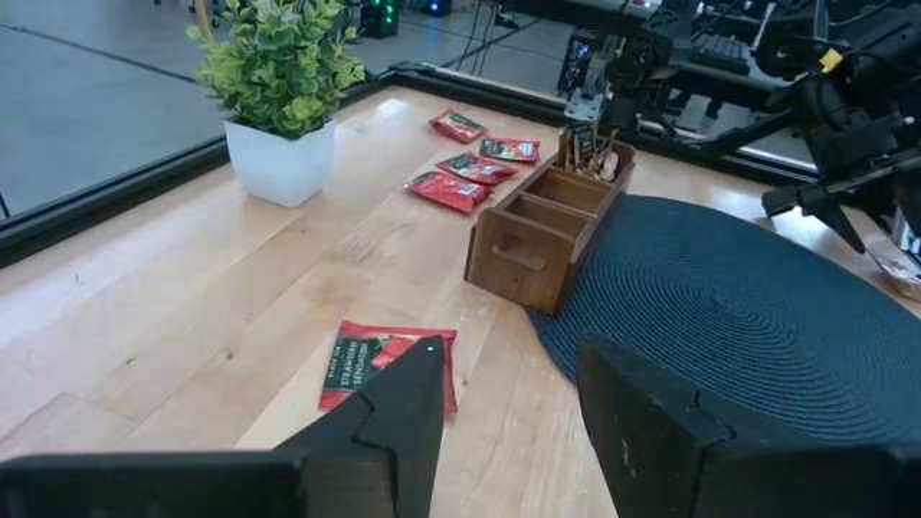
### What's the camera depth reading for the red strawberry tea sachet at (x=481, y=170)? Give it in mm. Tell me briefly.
The distance between the lens and the red strawberry tea sachet at (x=481, y=170) is 525 millimetres.

